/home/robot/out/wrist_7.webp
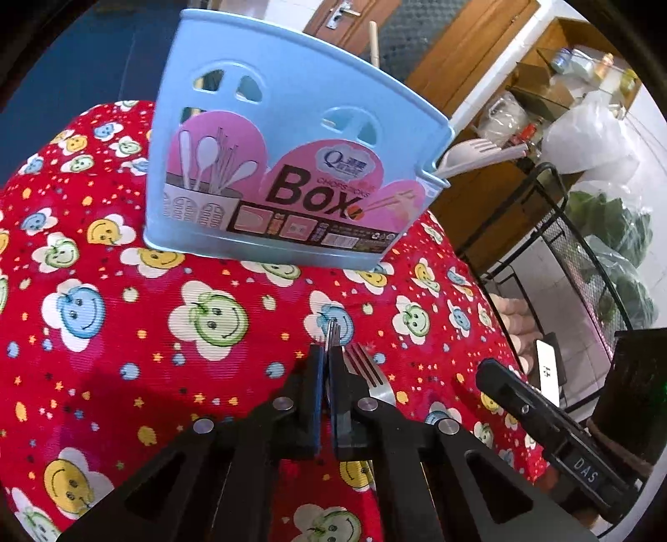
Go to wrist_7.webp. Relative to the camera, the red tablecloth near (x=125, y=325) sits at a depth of 9.3 centimetres.
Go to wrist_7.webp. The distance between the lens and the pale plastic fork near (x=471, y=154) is 15.2 centimetres.
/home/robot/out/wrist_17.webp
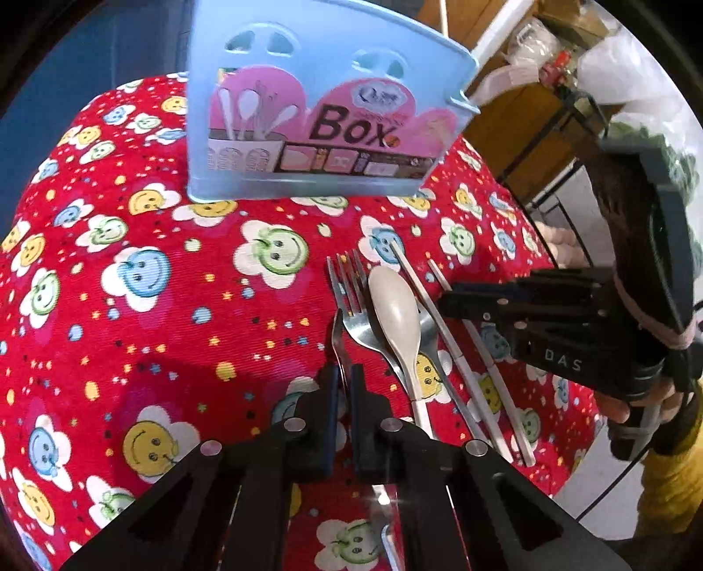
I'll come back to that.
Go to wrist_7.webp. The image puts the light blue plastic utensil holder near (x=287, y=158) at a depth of 11.1 centimetres.
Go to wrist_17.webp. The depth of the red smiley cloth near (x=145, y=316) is 10.7 centimetres.
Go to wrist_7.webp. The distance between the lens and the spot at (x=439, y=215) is 103.1 centimetres.
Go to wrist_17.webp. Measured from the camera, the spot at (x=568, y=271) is 14.7 centimetres away.
